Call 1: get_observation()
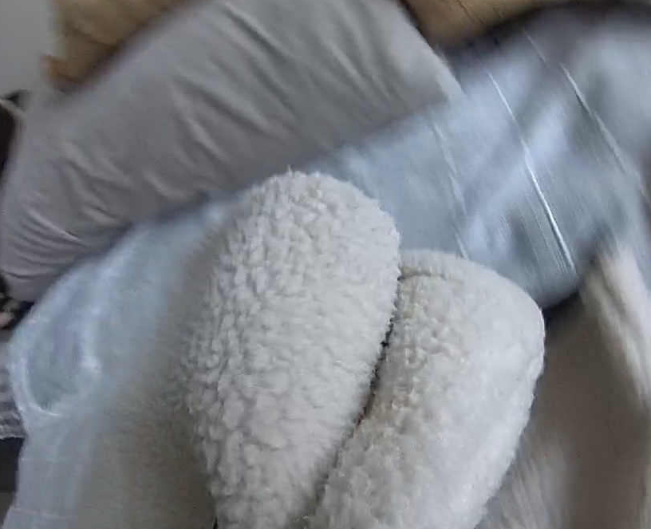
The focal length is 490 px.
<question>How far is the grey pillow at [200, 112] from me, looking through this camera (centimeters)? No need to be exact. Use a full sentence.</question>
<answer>The grey pillow at [200, 112] has a depth from the camera of 50 centimetres.</answer>
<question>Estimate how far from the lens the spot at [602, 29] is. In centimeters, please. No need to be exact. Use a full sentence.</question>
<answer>In this image, the depth of the spot at [602, 29] is roughly 40 centimetres.</answer>
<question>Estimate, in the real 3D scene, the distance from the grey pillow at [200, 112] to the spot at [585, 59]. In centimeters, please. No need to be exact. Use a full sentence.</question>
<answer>The real-world distance between the grey pillow at [200, 112] and the spot at [585, 59] is approximately 38 centimetres.</answer>
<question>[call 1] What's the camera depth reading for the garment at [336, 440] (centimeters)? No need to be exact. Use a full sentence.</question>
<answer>Relative to the camera, the garment at [336, 440] sits at a depth of 9 centimetres.</answer>
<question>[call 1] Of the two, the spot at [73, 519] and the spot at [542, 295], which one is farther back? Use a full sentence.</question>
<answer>Between the spot at [73, 519] and the spot at [542, 295], the one lying at greater depth is the spot at [73, 519].</answer>
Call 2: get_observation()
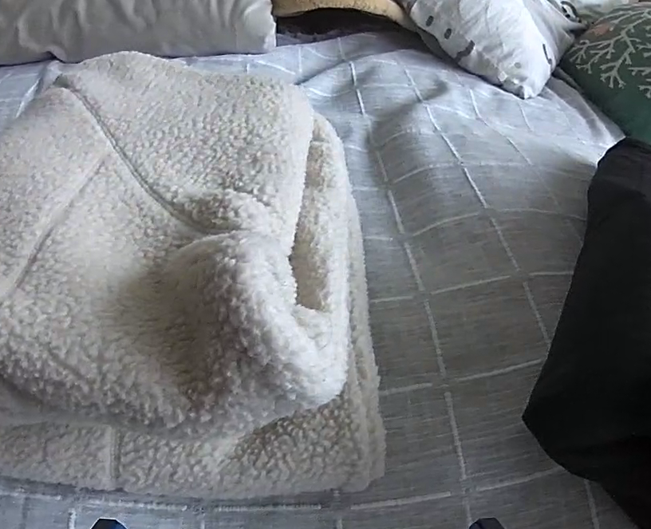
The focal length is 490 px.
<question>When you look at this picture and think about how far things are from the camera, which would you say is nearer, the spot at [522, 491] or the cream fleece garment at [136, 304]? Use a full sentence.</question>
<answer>Looking at the spot at [522, 491] and the cream fleece garment at [136, 304], what sits nearer the lens is the cream fleece garment at [136, 304].</answer>
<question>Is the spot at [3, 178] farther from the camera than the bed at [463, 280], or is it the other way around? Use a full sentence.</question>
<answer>Depth comparison of the spot at [3, 178] and the bed at [463, 280]: the farther is the bed at [463, 280].</answer>
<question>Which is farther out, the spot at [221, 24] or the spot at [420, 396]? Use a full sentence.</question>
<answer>Between the spot at [221, 24] and the spot at [420, 396], the greater distance from the camera belongs to the spot at [221, 24].</answer>
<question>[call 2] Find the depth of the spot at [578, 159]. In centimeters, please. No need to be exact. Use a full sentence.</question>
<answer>The distance from the camera to the spot at [578, 159] is 48 centimetres.</answer>
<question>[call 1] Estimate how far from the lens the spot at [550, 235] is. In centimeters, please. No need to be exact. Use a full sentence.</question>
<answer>The range from the camera to the spot at [550, 235] is 29 centimetres.</answer>
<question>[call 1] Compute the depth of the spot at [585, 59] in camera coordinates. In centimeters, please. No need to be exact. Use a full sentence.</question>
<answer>The spot at [585, 59] is at a depth of 38 centimetres.</answer>
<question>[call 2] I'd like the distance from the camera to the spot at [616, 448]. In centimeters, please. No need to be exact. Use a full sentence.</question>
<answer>The spot at [616, 448] is at a depth of 18 centimetres.</answer>
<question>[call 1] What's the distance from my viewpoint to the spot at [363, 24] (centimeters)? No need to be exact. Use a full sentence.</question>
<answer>The spot at [363, 24] lies at roughly 41 centimetres from the camera.</answer>
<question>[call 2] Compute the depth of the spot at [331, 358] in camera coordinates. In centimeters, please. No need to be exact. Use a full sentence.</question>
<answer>Measured from the camera, the spot at [331, 358] is 16 centimetres away.</answer>
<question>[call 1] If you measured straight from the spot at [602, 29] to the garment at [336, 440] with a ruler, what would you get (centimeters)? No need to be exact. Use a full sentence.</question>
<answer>A string stretched from the spot at [602, 29] to the garment at [336, 440] would measure 50 centimetres.</answer>
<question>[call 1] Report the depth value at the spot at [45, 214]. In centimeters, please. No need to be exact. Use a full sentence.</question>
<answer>The camera depth at the spot at [45, 214] is 66 centimetres.</answer>
